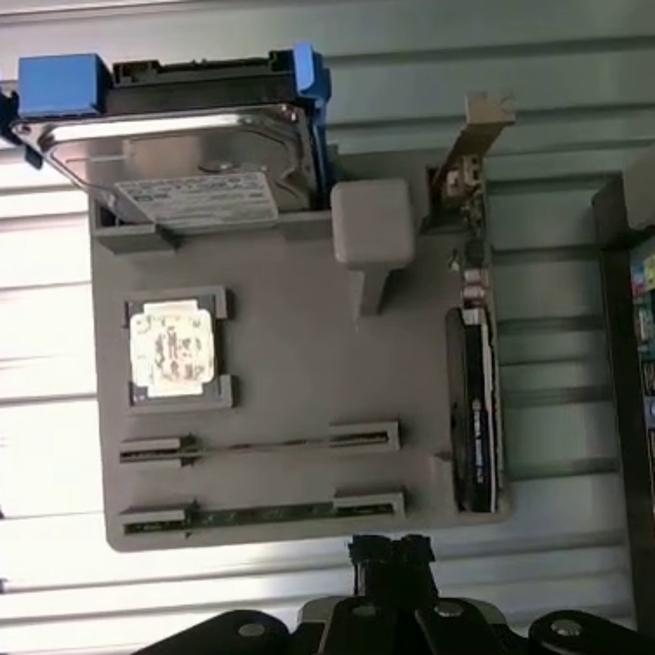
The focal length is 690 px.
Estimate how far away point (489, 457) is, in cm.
29.4
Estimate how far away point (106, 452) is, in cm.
36.4
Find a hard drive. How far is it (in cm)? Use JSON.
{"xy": [195, 146], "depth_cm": 24.6}
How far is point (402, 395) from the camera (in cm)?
36.4
